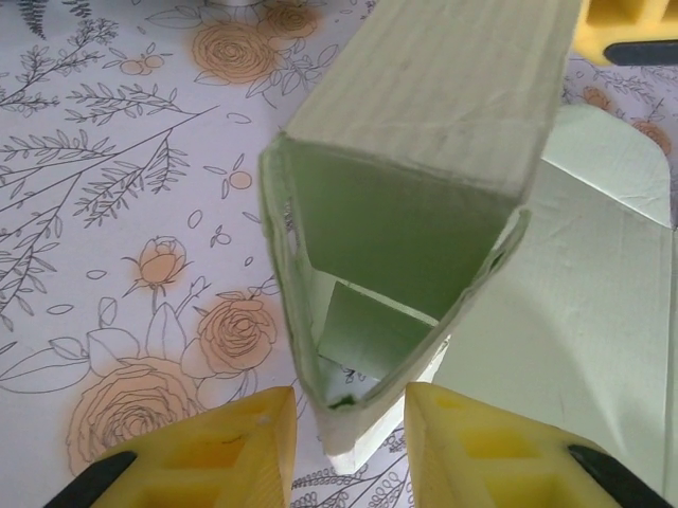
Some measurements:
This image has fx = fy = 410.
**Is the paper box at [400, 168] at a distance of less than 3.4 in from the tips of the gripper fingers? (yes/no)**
yes

